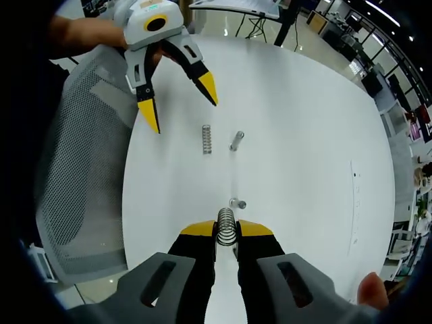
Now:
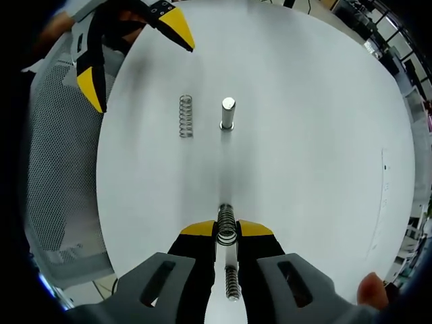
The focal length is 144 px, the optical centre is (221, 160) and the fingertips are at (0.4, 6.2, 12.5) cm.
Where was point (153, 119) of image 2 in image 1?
[181, 139]
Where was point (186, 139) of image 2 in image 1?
[206, 155]
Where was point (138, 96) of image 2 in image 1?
[165, 120]
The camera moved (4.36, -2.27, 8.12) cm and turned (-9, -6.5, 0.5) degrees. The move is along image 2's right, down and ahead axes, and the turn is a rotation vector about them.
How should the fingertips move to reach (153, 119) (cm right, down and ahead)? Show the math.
Match in image 1: (181, 139)
Lens distortion: too large to triangulate
Depth by eye ≈ 16.6 cm
Right of the camera ≈ -8.8 cm
Down from the camera ≈ -5.4 cm
Offset = (right, down, depth) - fingertips = (-8.8, -5.4, 16.6) - (0.4, 6.2, 12.5) = (-9.2, -11.6, 4.1) cm
Is that point where the fingertips would close? no
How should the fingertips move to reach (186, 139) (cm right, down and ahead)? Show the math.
Match in image 1: (206, 155)
Lens distortion: small
Corrected for the turn = (206, 155) rotated by (9, 6.5, -0.5) degrees = (222, 132)
Disparity in x = 222 - 186 = 36 px
Pixels from centre = 222 - 221 = 1 px
Depth = (focal length × move right - pixels from centre × move ahead) / disparity = (144 × 4.36 - 1 × 8.12) / 36 = (627.84 - 8.12) / 36 = 619.72 / 36 = 17.2 cm
Right of the camera ≈ -4.3 cm
Down from the camera ≈ -2.6 cm
Offset = (right, down, depth) - fingertips = (-4.3, -2.6, 17.2) - (0.4, 6.2, 12.5) = (-4.7, -8.8, 4.7) cm
Is that point where the fingertips would close? no
